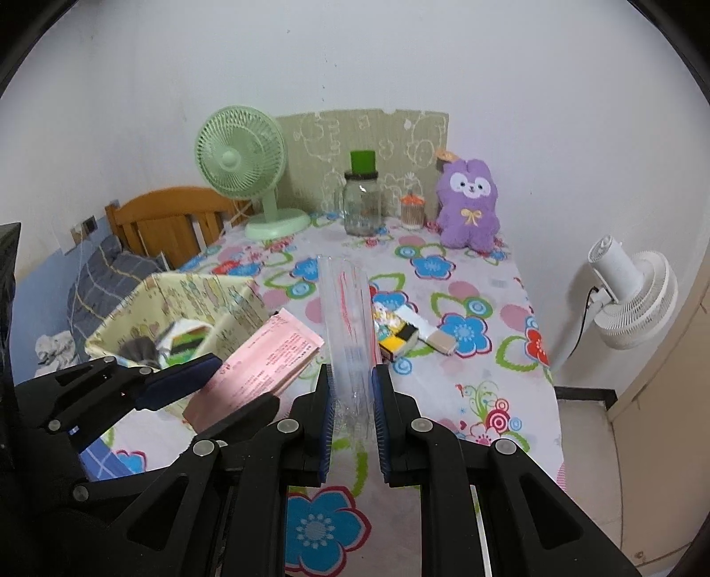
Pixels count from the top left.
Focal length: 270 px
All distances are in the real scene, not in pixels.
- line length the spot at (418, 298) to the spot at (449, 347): 11.2 cm
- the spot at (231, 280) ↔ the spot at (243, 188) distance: 30.8 cm
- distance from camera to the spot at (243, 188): 50.3 cm
